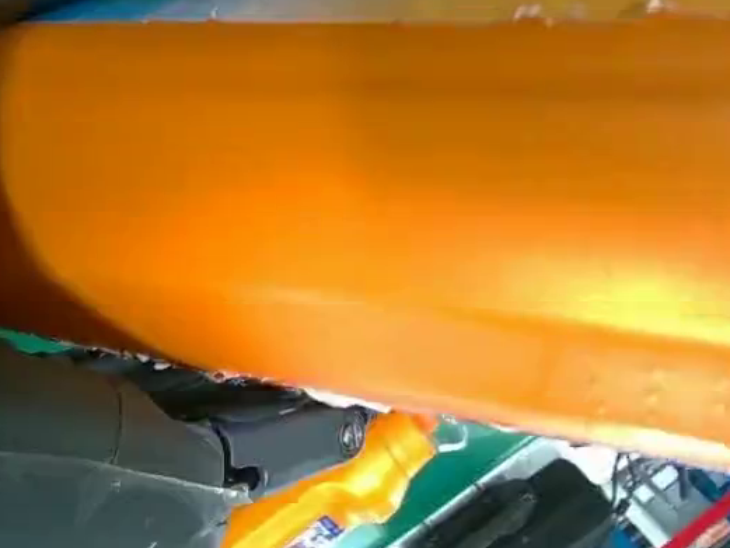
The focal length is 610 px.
Query: Next, the distance between point [321, 534] and point [391, 468]. [centimeters] Reply in plain English.
Result: Measured in 3D, the distance from point [321, 534] to point [391, 468] is 6.7 cm.
Query: Tell me the distance from the camera to point [391, 468]. [centimeters] Reply in plain English.
Result: Looking through the camera, point [391, 468] is about 42.3 cm away.
Query: How far does point [366, 485] lie from the point of view of this shot, in centimeters? Reply in plain English.
Result: The camera is separated from point [366, 485] by 41.4 cm.
Query: Estimate depth: point [603, 496]. [centimeters] Reply in plain English.
Result: The depth of point [603, 496] is 88.3 cm.
Query: Is point [321, 534] more distant from the camera than 60 cm? (Y/N)
Result: N
